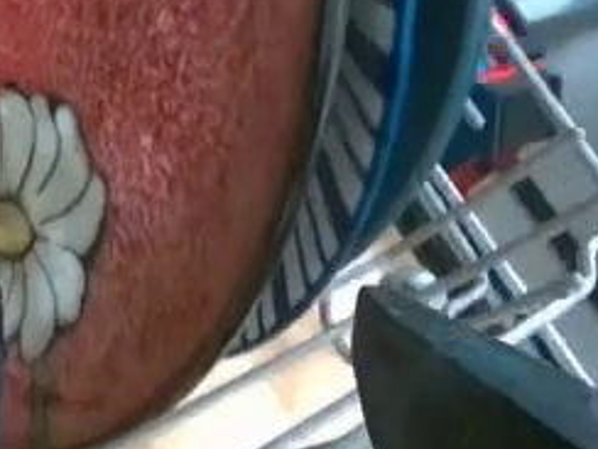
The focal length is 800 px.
Input: how far away is point (42, 374) from the camera in this shot
Answer in centimeters. Roughly is fine.
Output: 18 cm
Input: Distance of point (121, 298) from the lens? Answer in centimeters. Roughly is fine.
Output: 16 cm
Input: Depth of point (476, 276) from the viewer? Answer in centimeters. Roughly is fine.
Output: 33 cm
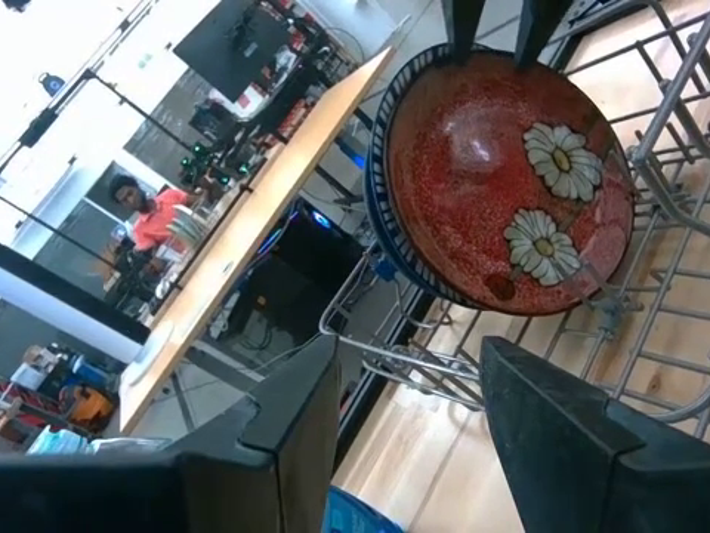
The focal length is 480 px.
Input: how far away is point (268, 345) from the camera in this shot
Answer in centimeters. Roughly is fine.
Output: 238 cm
Input: Distance of point (264, 299) from the lens? Answer in centimeters. Roughly is fine.
Output: 234 cm
Input: Depth of point (308, 59) from the viewer? Answer in centimeters. Roughly is fine.
Output: 277 cm
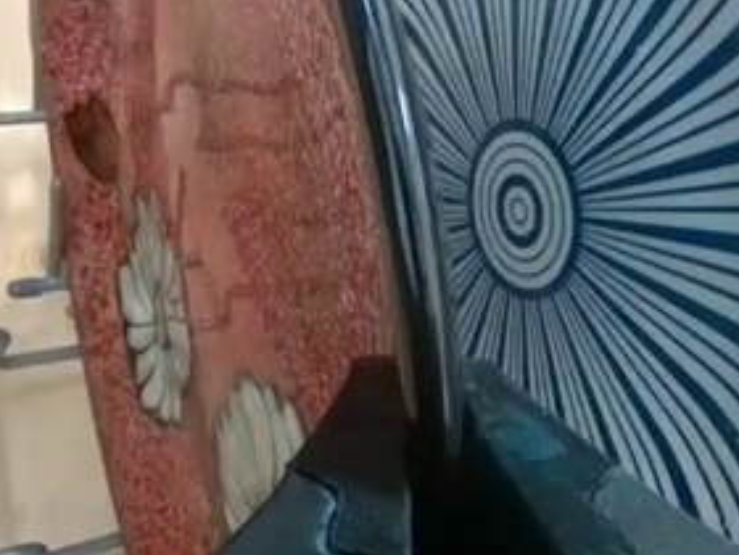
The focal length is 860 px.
Input: how far away is point (159, 1) from the camera in this shot
Answer in centimeters. Roughly is fine.
Output: 16 cm
Input: Distance of point (104, 302) from the lens? Answer in centimeters. Roughly is fine.
Output: 21 cm
Input: Depth of point (77, 112) from the viewer? Answer in centimeters. Roughly is fine.
Output: 21 cm
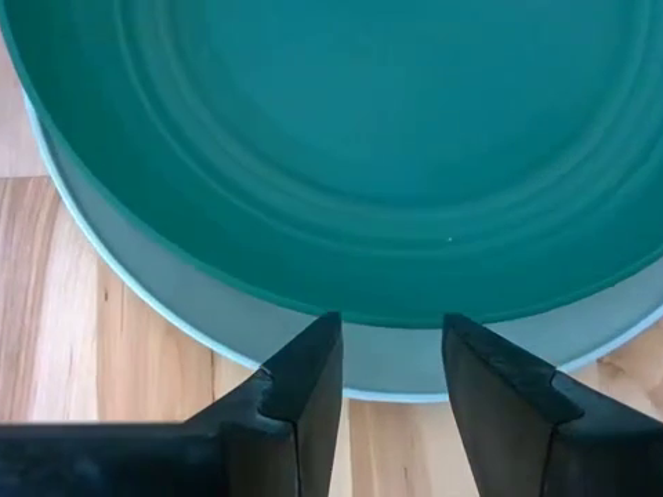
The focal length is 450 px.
Input: how far away is point (293, 268) from the camera in this shot
Answer in centimeters. Roughly is fine.
Output: 14 cm
Input: Distance of point (459, 189) from the lens? Answer in centimeters. Roughly is fine.
Output: 16 cm
Input: Depth of point (242, 112) from the viewer? Answer in centimeters. Roughly is fine.
Output: 16 cm
